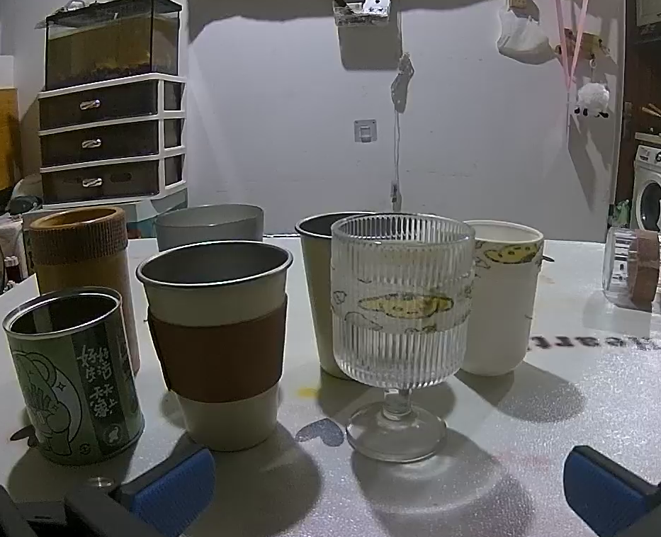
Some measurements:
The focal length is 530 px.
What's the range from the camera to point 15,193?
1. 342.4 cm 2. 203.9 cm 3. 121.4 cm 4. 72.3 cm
3. 121.4 cm
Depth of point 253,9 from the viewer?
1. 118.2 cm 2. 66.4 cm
1. 118.2 cm
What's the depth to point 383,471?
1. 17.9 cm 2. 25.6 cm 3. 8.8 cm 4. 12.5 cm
2. 25.6 cm
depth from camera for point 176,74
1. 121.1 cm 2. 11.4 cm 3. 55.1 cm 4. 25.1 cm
1. 121.1 cm
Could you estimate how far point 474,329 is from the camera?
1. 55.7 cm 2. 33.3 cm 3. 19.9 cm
2. 33.3 cm
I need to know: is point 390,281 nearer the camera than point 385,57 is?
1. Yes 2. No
1. Yes
